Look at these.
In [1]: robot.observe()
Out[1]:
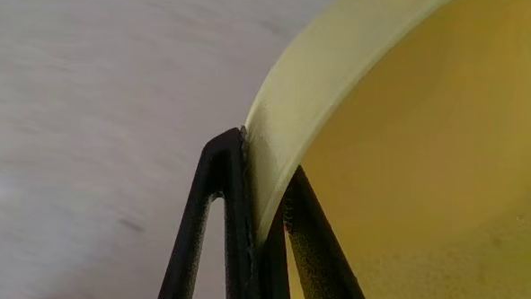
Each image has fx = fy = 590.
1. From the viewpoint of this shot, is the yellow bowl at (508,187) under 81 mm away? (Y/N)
N
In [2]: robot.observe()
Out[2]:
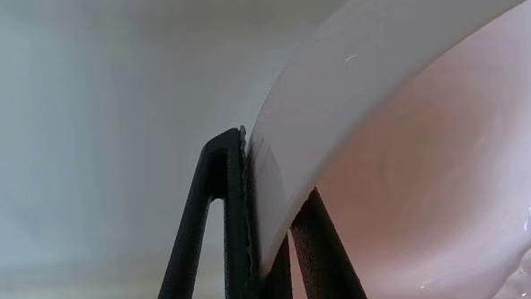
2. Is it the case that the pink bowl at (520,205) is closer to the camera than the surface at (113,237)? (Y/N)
Y
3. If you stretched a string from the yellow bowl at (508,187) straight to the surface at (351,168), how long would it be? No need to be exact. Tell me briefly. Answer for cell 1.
Around 46 mm, point to point.
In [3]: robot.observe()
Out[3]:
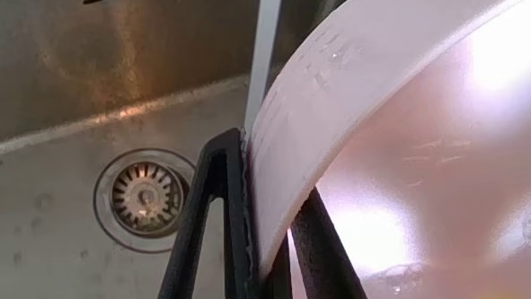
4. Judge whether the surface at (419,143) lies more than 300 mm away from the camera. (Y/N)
N
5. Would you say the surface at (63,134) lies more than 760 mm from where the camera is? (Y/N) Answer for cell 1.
N
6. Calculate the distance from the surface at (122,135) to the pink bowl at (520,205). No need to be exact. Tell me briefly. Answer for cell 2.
Straight line: 283 mm.
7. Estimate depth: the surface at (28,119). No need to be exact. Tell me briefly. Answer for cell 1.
307 mm or so.
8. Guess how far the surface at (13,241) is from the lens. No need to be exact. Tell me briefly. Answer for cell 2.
Depth: 423 mm.
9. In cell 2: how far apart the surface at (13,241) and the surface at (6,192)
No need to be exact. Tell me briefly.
Roughly 47 mm in a straight line.
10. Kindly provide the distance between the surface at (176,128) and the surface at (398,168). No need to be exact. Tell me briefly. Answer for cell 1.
About 196 mm apart.
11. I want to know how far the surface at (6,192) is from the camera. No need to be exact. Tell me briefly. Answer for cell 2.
398 mm, roughly.
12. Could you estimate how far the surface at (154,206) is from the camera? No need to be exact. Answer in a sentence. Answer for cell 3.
I'd say 564 mm.
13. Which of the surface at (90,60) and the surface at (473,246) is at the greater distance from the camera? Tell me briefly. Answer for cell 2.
Looks like the surface at (90,60).
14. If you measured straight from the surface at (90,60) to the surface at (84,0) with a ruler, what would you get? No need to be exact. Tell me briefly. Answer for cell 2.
About 39 mm.
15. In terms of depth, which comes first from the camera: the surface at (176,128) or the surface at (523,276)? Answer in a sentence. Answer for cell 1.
That's the surface at (523,276).
